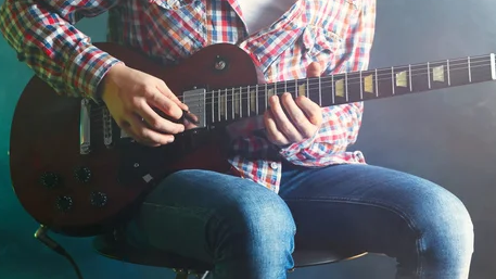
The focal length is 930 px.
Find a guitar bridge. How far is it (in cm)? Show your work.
Pixel: (85, 127)
Endpoints: (84, 154), (85, 99)
Span in the image = √((85 - 84)² + (154 - 99)²) = 55 px
Actual span ≈ 9.3 cm
Distance = focal length × actual span / span in the image = 930 × 9.3 / 55 = 157.3 cm
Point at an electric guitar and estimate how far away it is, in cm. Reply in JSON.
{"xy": [223, 92], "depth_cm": 148.7}
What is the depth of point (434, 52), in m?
1.541
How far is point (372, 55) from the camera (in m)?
1.606
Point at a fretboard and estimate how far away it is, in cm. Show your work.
Pixel: (348, 87)
Endpoints: (205, 106), (492, 67)
Span in the image = √((492 - 205)² + (106 - 67)²) = 290 px
Actual span ≈ 44.7 cm
Distance = focal length × actual span / span in the image = 930 × 44.7 / 290 = 143.3 cm
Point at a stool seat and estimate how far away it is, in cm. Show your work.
Pixel: (201, 266)
Endpoints: (94, 249), (366, 253)
Span in the image = √((366 - 94)² + (253 - 249)²) = 272 px
Actual span ≈ 42.7 cm
Distance = focal length × actual span / span in the image = 930 × 42.7 / 272 = 146.0 cm
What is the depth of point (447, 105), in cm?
153.5
